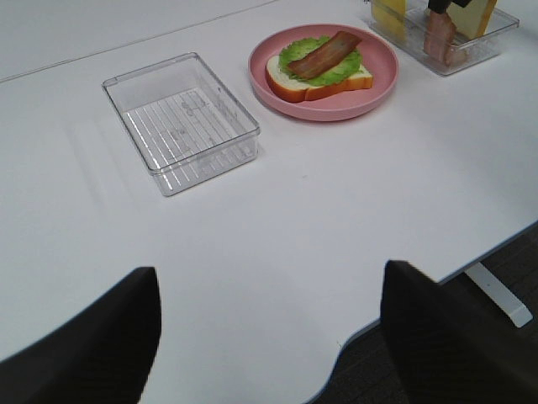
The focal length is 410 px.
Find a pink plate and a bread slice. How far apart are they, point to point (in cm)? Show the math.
Pink plate: pixel (348, 104), depth: about 56.4 cm
Bread slice: pixel (292, 90), depth: about 55.7 cm
Offset across the image: about 7.9 cm
Depth offset = 56.4 - 55.7 = 0.7 cm
Total distance = sqrt(offset across the image^2 + depth offset^2) = sqrt(7.9^2 + 0.7^2) = 7.9 cm
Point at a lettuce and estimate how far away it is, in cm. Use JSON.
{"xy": [298, 50], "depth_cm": 61.1}
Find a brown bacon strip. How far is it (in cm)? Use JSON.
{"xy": [339, 46], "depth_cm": 59.8}
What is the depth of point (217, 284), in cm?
39.6
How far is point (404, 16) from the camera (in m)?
0.620
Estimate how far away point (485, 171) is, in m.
0.483
